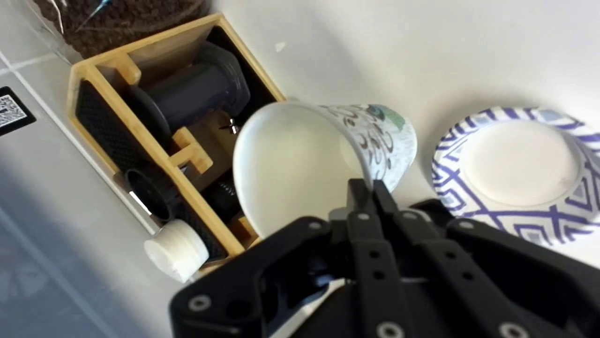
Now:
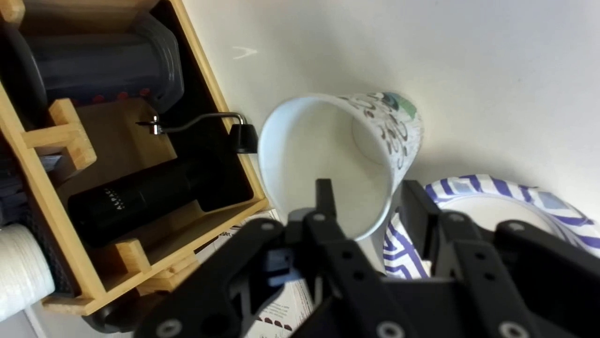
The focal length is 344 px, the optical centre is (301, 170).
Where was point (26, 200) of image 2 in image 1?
[181, 200]
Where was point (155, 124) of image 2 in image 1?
[233, 125]
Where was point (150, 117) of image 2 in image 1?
[227, 121]
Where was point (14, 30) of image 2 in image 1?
[137, 88]
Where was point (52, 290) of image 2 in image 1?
[208, 257]
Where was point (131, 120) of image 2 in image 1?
[215, 127]
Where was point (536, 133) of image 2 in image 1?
[533, 65]
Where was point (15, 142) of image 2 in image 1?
[166, 165]
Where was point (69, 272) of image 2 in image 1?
[218, 242]
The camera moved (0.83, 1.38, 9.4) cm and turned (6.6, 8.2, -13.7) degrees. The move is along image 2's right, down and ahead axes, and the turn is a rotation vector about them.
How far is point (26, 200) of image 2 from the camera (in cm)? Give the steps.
Match in image 1: (181, 200)
Lens distortion: small
Without the rotation = (181, 200) rotated by (-6.6, -8.2, 13.7) degrees = (112, 205)
Parallax in x = 112 − 26 = 86 px
Pixels from centre = 112 − 301 = -189 px
Depth = (focal length × move right − pixels from centre × move ahead) ÷ parallax = (344 × 0.83 − (-189) × 9.4) ÷ 86 = (285.52 − (-1776.6)) ÷ 86 = 2062.12 ÷ 86 = 24.0 cm
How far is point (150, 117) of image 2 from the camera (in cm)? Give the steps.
Match in image 1: (227, 121)
Lens distortion: small
Without the rotation = (227, 121) rotated by (-6.6, -8.2, 13.7) degrees = (185, 137)
Parallax in x = 185 − 150 = 35 px
Pixels from centre = 185 − 301 = -116 px
Depth = (focal length × move right − pixels from centre × move ahead) ÷ parallax = (344 × 0.83 − (-116) × 9.4) ÷ 35 = (285.52 − (-1090.4)) ÷ 35 = 1375.92 ÷ 35 = 39.3 cm
